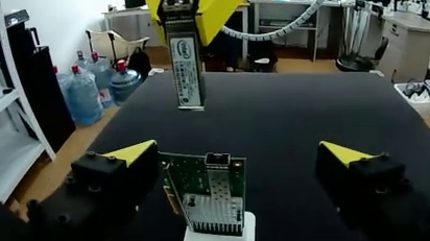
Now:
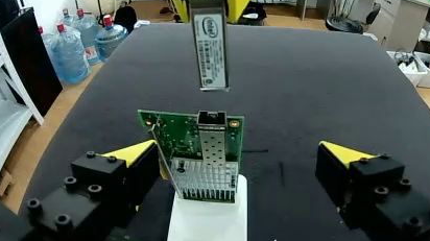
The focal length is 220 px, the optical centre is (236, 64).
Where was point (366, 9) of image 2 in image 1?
[375, 45]
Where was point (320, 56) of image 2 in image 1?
[327, 97]
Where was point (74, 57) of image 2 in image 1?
[88, 99]
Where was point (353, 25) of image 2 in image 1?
[362, 62]
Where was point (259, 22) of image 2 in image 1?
[270, 67]
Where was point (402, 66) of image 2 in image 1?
[414, 96]
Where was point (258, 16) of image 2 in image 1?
[269, 60]
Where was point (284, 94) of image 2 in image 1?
[291, 135]
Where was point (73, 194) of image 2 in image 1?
on the gripper
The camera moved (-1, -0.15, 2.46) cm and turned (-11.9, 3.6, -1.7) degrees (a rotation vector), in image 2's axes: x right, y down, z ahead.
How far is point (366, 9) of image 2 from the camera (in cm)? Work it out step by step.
Same point in image 1: (375, 45)
Lens distortion: too large to triangulate
Depth by eye ≈ 188.4 cm
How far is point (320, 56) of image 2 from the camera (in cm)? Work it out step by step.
Same point in image 1: (327, 97)
Lens distortion: too large to triangulate
Depth by eye ≈ 46.5 cm
